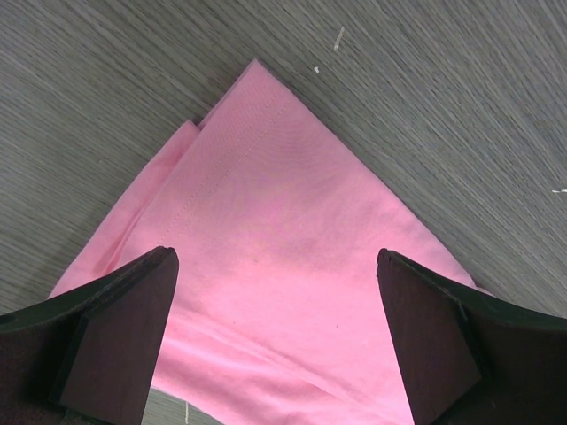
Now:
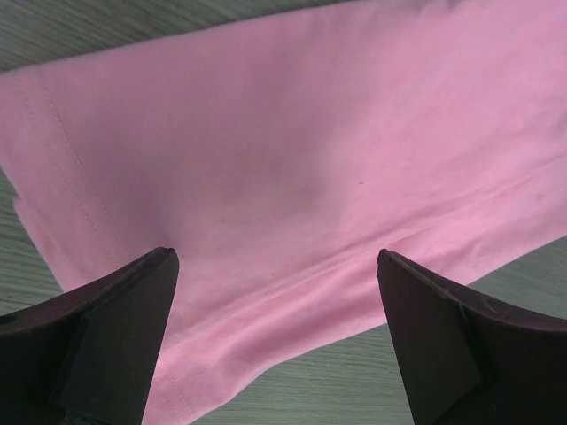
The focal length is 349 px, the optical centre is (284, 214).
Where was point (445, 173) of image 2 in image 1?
hidden
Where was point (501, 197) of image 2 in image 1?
hidden
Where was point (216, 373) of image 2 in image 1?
out of view
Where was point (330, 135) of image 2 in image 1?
hidden
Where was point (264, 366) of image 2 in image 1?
out of view
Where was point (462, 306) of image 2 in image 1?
on the gripper
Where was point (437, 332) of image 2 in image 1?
on the gripper
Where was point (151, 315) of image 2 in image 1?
on the gripper
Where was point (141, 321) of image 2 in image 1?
on the gripper
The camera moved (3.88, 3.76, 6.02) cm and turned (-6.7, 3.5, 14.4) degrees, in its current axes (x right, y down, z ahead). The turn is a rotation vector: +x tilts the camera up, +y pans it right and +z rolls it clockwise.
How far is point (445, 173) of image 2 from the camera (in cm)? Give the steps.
In image 1: hidden, so can't triangulate
Depth by eye ~ 20.1 cm
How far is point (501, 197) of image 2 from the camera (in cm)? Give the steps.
In image 1: hidden, so can't triangulate
Depth by eye ~ 22.6 cm
